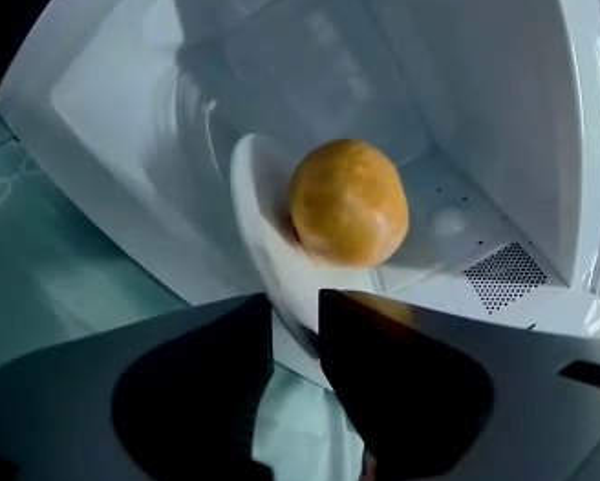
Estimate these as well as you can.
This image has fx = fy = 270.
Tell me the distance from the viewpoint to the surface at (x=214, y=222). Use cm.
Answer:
14.9 centimeters.
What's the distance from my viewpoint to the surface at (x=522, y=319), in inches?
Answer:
7.5 inches.
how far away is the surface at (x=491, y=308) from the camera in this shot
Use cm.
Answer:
20.8 centimeters.
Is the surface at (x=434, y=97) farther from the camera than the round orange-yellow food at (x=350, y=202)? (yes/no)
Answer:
Yes.
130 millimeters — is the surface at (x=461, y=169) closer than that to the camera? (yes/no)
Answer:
No.
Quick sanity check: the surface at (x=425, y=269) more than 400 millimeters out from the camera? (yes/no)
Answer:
No.
